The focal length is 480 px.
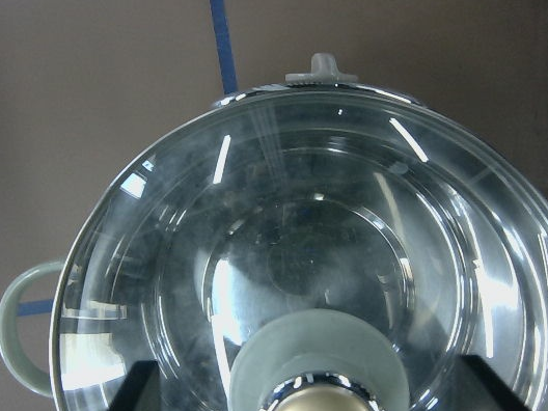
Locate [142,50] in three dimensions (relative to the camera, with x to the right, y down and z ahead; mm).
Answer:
(-94, -111, 337)

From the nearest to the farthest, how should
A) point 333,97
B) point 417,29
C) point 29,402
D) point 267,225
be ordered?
point 333,97 < point 267,225 < point 417,29 < point 29,402

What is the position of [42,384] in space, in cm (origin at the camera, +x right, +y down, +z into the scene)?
(-11.5, 8.9, 24.0)

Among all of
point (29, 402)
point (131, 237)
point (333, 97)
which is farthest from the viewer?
point (29, 402)

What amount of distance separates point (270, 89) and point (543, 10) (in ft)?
0.750

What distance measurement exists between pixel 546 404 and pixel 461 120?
7.32 inches

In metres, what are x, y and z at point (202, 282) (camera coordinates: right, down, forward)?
(-0.041, 0.044, 0.276)

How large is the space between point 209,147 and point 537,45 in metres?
0.245

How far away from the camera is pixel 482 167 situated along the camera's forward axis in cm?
20.9

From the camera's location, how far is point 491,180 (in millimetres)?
210

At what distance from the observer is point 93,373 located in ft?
0.763

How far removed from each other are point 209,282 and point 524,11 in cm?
27.5

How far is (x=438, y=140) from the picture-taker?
21.2cm

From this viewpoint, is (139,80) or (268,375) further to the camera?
(139,80)

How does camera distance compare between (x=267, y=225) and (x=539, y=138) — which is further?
(x=539, y=138)

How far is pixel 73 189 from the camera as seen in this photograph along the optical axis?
0.352 m

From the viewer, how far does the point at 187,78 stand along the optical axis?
0.338 metres

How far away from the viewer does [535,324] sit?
21.9cm

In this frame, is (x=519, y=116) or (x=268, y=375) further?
(x=519, y=116)

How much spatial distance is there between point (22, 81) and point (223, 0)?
6.23 inches

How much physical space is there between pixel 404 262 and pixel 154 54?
221mm

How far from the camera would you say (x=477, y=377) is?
0.130 metres

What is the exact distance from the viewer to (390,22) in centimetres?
32.6
